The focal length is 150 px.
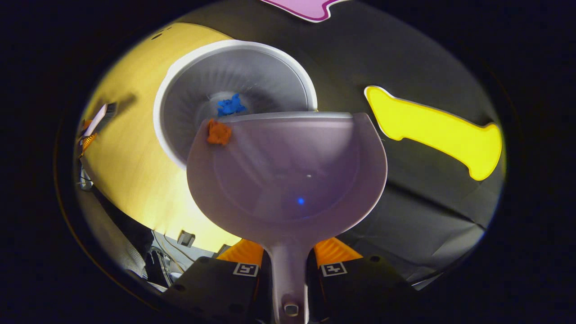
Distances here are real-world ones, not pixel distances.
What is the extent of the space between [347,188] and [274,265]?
0.391 ft

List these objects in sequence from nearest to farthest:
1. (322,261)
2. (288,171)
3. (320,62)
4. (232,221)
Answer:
(322,261) < (232,221) < (288,171) < (320,62)

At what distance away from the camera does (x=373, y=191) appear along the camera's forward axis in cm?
12.3

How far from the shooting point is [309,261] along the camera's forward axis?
80 millimetres

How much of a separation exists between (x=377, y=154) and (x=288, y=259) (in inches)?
5.65

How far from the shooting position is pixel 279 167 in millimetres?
169

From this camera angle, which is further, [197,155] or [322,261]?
[197,155]

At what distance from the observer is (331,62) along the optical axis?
0.758 ft

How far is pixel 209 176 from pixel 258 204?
6.9 cm

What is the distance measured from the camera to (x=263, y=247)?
9.7 centimetres

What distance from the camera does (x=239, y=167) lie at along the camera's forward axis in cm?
16.8

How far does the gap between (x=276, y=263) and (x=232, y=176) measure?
0.12 meters

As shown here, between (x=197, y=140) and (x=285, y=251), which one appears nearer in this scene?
(x=285, y=251)

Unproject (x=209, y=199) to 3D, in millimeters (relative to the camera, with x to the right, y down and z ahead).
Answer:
(-82, 39, 129)

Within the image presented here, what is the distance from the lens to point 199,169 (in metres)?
0.14

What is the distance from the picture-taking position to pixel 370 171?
14.0 cm

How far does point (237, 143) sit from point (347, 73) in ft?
0.91

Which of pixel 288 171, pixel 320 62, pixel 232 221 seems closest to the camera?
pixel 232 221

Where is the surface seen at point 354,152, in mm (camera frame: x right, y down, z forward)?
(80, -18, 163)

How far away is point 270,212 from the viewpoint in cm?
14.9

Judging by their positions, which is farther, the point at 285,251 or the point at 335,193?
the point at 335,193

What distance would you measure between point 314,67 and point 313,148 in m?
0.27

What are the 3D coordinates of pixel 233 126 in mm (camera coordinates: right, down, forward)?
(-69, -55, 165)
